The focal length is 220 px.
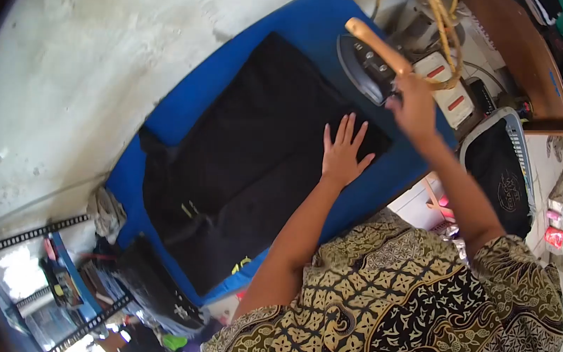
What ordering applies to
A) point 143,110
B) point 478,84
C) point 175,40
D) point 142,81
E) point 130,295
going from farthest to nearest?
1. point 478,84
2. point 130,295
3. point 143,110
4. point 142,81
5. point 175,40

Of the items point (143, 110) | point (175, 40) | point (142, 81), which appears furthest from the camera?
point (143, 110)

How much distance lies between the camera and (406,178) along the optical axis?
48.5 centimetres

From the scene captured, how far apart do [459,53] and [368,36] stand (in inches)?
9.03

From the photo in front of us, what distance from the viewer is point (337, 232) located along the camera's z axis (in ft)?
1.61

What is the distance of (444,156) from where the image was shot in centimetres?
27.7

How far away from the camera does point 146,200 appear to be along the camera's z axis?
23.89 inches

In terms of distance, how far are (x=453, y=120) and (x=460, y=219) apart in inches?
13.94

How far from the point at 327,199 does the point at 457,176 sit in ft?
0.81

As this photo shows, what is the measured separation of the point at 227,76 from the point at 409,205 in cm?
117.7

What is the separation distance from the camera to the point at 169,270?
62.7 centimetres

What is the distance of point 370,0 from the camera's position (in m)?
0.51

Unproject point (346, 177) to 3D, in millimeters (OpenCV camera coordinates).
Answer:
(139, 4, 453)

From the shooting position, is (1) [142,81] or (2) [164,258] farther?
(2) [164,258]

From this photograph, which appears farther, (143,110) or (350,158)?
(143,110)

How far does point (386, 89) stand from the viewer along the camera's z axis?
429mm

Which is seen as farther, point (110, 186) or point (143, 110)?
point (110, 186)

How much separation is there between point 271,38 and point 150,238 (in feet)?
2.37

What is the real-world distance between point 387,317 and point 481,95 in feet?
4.44

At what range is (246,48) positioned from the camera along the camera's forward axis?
48.8 centimetres

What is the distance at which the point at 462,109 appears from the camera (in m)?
0.44

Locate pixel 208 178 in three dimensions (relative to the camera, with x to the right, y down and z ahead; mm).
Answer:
(-191, 8, 547)

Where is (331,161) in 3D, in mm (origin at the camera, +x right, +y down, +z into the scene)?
(110, -31, 465)
